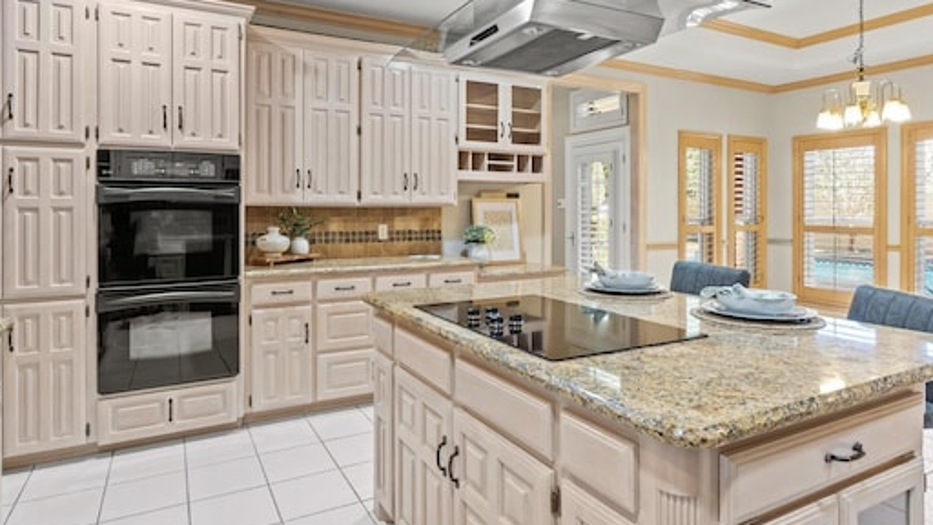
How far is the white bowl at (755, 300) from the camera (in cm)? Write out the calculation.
Edges: (714, 296), (796, 304)
Actual span ≈ 26.7 cm
Apparent span = √((796 - 714)² + (304 - 296)²) = 82 px
Focal length ≈ 580 px
Depth = focal length · actual span / apparent span = 580 · 26.7 / 82 = 188.9 cm
